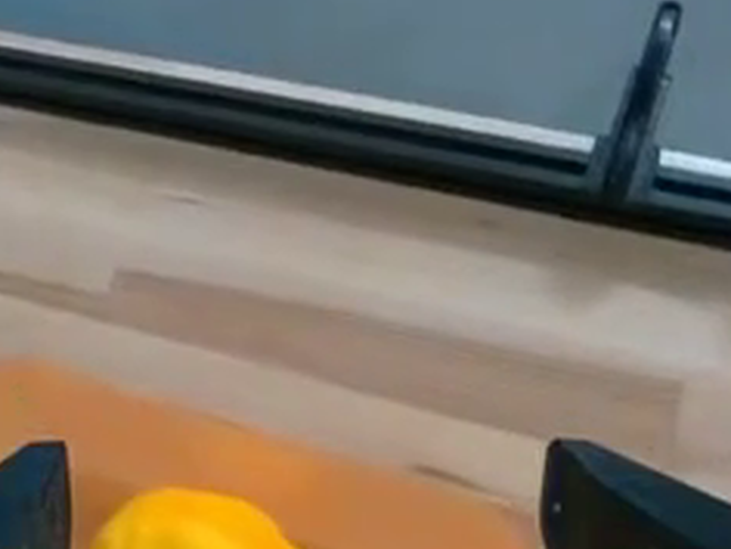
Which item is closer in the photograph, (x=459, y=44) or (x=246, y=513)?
(x=246, y=513)

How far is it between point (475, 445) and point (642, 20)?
1.416 m

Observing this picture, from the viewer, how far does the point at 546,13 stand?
168.2cm

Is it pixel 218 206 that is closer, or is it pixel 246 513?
pixel 246 513

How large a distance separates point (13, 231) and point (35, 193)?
2.1 cm

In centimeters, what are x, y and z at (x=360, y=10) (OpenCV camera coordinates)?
(-1.4, -44.0, 171.7)

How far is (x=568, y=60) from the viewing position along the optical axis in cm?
162.5

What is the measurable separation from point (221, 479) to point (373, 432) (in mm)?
59

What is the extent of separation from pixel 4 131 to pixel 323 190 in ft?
0.517

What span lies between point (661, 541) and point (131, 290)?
35.0cm

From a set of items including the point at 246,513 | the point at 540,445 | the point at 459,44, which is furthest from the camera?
the point at 459,44

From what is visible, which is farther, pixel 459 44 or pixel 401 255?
pixel 459 44

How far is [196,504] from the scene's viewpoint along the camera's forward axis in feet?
1.039

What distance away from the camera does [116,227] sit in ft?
1.411

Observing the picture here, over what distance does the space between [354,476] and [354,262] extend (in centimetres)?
9.3

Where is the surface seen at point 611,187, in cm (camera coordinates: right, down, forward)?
(9.2, -3.3, 40.2)

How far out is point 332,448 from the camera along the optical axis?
14.72 inches

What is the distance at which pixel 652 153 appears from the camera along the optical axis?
1.335ft

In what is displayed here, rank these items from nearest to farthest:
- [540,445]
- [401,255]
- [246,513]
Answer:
[246,513], [540,445], [401,255]

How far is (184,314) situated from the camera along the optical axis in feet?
1.332

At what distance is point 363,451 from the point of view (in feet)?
1.223

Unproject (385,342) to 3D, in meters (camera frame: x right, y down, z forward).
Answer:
(0.006, 0.027, 0.396)

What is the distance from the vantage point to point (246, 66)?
1.658 metres
